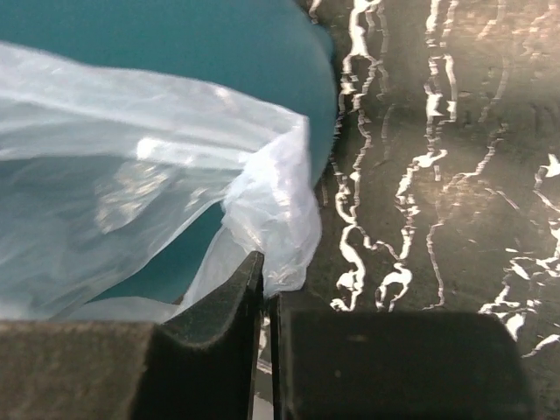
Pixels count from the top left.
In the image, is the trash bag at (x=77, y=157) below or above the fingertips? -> above
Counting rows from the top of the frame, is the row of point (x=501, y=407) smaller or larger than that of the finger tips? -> larger
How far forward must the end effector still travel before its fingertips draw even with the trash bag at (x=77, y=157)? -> 1.1 inches
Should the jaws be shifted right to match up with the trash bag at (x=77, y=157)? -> no
